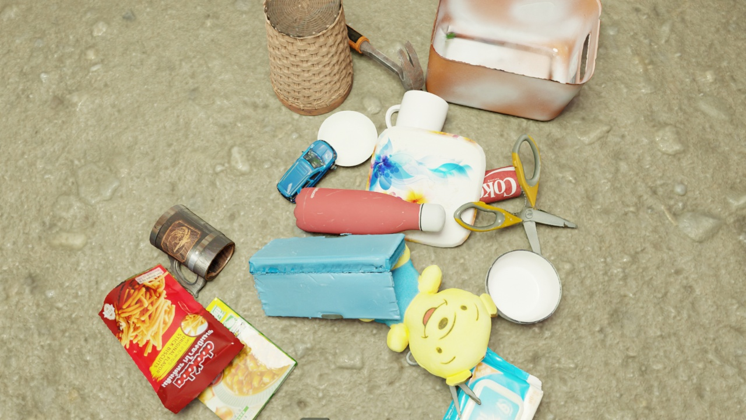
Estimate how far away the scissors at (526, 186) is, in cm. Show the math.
Edges: (533, 139), (459, 224)
Actual span across the view ≈ 18.3 cm
Span in pixels = √((533 - 459)² + (224 - 139)²) = 113 px
Focal length ≈ 530 px
Distance = focal length · actual span / span in pixels = 530 · 18.3 / 113 = 85.8 cm
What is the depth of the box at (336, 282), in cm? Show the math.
Edges: (249, 260), (397, 260)
Actual span across the view ≈ 22.9 cm
Span in pixels = 397 - 249 = 148 px
Distance = focal length · actual span / span in pixels = 530 · 22.9 / 148 = 82.0 cm
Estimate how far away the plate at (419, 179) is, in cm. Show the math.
Edges: (425, 129), (425, 244)
Actual span across the view ≈ 18.8 cm
Span in pixels = 244 - 129 = 115 px
Distance = focal length · actual span / span in pixels = 530 · 18.8 / 115 = 86.6 cm
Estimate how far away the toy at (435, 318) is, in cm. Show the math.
Edges: (396, 284), (489, 338)
Actual span across the view ≈ 16.3 cm
Span in pixels = √((489 - 396)² + (338 - 284)²) = 108 px
Distance = focal length · actual span / span in pixels = 530 · 16.3 / 108 = 80.0 cm
